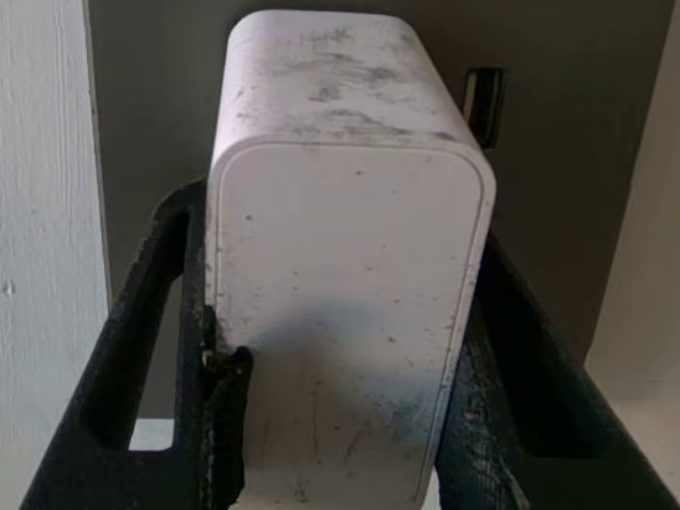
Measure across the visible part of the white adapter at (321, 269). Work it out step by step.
Actual span ≈ 3.0 cm
Edge pixels: (207, 265), (475, 276)
Span in the image = √((475 - 207)² + (276 - 265)²) = 268 px
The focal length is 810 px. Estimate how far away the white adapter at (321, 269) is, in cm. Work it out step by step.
Distance from the camera = focal length × actual span / span in the image = 810 × 3.0 / 268 = 9.1 cm
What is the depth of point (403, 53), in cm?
10.8
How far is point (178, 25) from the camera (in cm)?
12.3
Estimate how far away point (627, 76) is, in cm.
12.9
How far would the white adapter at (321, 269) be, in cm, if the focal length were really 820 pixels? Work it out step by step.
Distance from the camera = focal length × actual span / span in the image = 820 × 3.0 / 268 = 9.2 cm
